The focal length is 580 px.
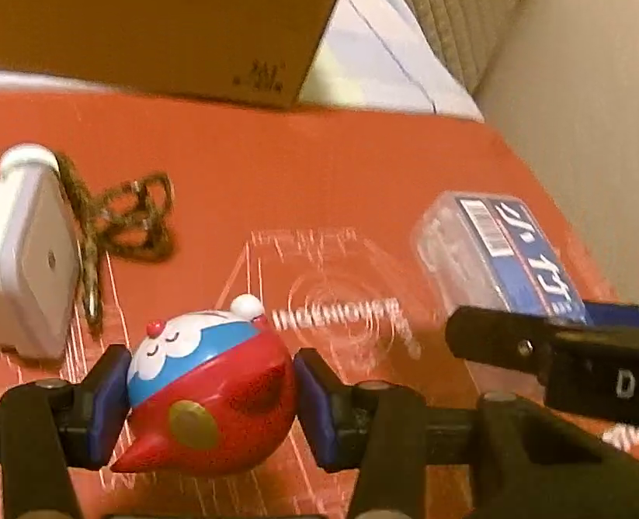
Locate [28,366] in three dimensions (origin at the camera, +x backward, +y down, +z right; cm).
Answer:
(-21.6, 4.6, -11.9)

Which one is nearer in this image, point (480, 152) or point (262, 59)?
point (262, 59)

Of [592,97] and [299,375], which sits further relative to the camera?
[592,97]

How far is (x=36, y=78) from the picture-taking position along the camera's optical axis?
1.080 ft

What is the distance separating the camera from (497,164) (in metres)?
0.488

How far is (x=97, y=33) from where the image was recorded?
1.038 ft

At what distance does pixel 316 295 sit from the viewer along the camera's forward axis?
308 mm

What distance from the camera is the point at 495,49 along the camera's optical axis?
3.462 feet

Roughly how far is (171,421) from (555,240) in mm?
395

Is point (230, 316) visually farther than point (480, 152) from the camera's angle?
No

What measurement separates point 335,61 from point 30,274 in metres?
0.369

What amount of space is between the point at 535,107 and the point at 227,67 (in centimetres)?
80.7

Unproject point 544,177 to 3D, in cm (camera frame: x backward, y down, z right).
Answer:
(-101.4, -14.4, 42.3)

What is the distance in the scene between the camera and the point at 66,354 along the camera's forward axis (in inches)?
8.98

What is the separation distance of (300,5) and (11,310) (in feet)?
0.846

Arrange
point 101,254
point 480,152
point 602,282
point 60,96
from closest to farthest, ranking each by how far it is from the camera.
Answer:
point 101,254 < point 60,96 < point 602,282 < point 480,152

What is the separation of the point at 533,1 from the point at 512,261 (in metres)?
0.950

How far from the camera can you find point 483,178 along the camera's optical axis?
462 millimetres

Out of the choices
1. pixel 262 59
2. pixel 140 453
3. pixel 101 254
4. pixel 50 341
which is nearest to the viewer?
pixel 140 453

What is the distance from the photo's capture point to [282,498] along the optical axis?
228 millimetres

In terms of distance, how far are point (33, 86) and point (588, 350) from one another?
0.340m

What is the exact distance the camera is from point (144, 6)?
0.312m

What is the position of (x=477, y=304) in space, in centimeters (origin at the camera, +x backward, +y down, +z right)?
(-20.8, 1.7, 5.8)
